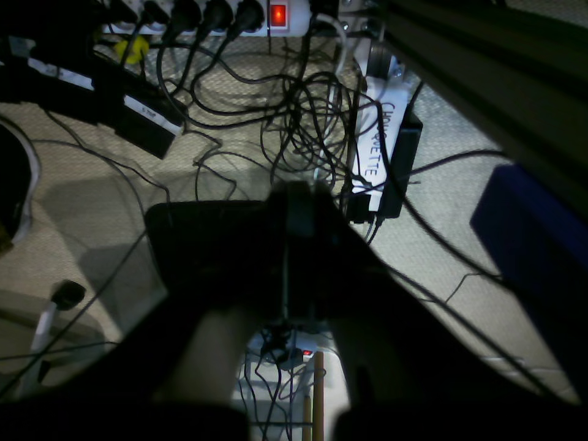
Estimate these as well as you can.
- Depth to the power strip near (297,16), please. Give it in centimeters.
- Close to 42.7 centimetres.
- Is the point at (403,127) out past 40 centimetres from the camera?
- Yes
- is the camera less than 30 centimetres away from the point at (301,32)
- No
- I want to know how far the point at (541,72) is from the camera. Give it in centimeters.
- I'd say 16.6 centimetres.
